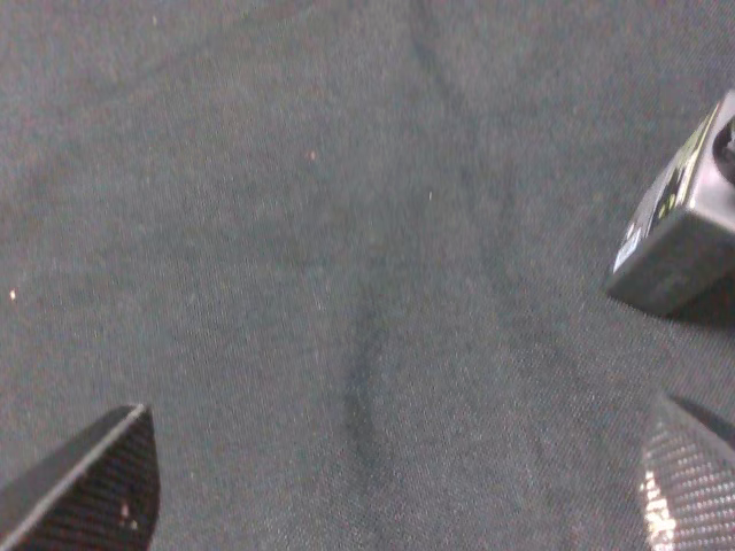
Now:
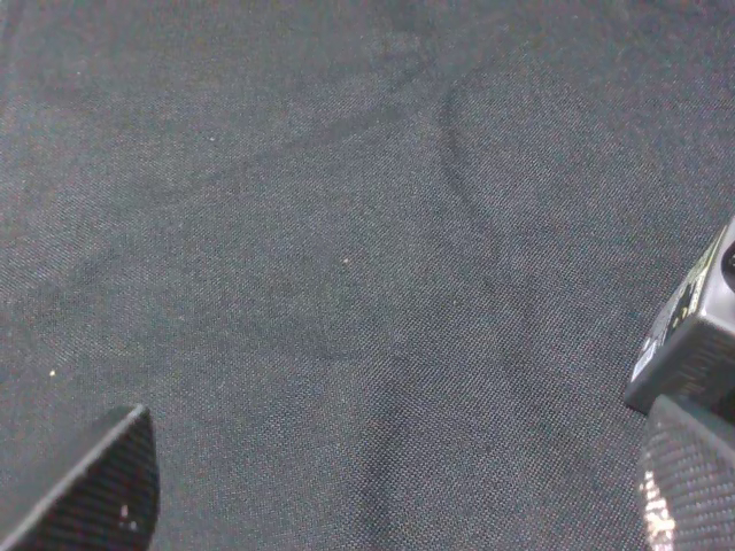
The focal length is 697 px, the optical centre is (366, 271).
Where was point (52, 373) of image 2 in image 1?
[12, 295]
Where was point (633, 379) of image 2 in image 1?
[615, 269]
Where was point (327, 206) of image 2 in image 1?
[289, 94]
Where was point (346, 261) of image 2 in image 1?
[313, 155]
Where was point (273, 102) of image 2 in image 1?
out of view
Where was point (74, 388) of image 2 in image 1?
[37, 310]
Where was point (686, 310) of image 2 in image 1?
[673, 198]
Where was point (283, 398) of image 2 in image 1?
[257, 308]
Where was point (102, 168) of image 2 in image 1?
[35, 61]
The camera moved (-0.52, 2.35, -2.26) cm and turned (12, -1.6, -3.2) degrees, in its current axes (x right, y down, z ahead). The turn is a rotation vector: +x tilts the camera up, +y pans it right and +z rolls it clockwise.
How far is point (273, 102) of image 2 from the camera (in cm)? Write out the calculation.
Match in image 1: out of view, so can't triangulate
Depth ~ 48.3 cm
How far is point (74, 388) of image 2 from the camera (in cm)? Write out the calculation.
Match in image 1: (37, 310)
Lens distortion: small
With the camera's turn undone = (37, 310) rotated by (-12, 1.6, 3.2) degrees = (45, 440)
Shift in y = 440 - 388 = 52 px
Pixels from centre = 440 - 271 = 169 px
Depth = (focal length * move down - pixels from centre * move ahead) / shift = (697 * 2.35 - 169 * (-2.26)) / 52 = (1637.95 - (-381.94)) / 52 = 2019.89 / 52 = 38.8 cm
